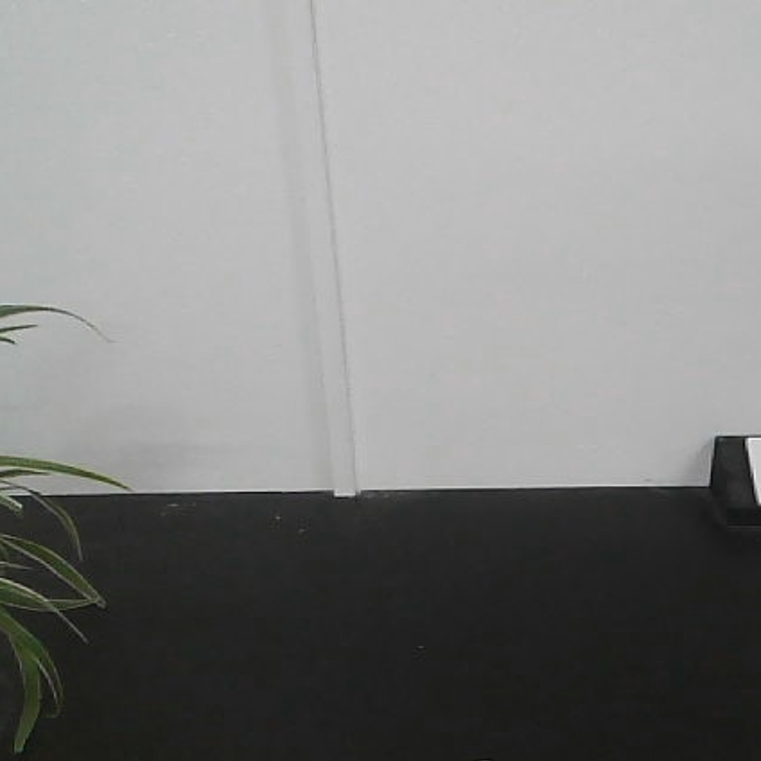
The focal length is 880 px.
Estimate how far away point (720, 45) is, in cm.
86.0
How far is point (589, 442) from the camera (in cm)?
103.2
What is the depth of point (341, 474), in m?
1.032
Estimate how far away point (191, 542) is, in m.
0.957
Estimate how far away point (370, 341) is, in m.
0.976
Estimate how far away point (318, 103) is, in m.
0.864
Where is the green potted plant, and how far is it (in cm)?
(13, 580), 65.6 cm
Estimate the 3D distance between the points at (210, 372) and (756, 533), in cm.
63.3
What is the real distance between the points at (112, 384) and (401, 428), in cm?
33.0
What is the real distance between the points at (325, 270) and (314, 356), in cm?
10.3
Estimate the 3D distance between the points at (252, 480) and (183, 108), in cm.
41.8
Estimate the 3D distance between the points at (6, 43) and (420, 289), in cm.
45.4
